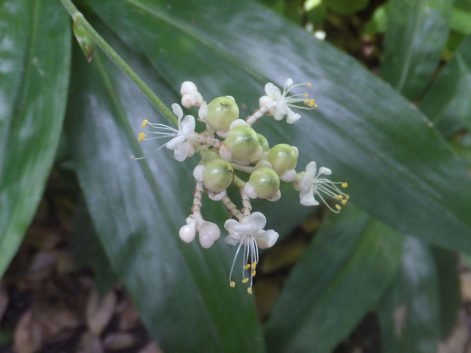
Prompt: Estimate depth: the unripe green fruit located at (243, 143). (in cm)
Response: Around 6.6 cm.

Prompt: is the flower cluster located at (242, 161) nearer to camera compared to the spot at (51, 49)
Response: yes

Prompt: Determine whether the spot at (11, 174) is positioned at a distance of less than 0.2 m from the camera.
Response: yes

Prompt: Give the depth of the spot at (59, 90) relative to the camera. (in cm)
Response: I'd say 9.1 cm.

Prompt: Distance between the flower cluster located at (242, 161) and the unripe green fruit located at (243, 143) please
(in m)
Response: roughly 0.005 m

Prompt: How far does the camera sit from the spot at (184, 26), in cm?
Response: The camera is 10.4 cm from the spot at (184, 26).

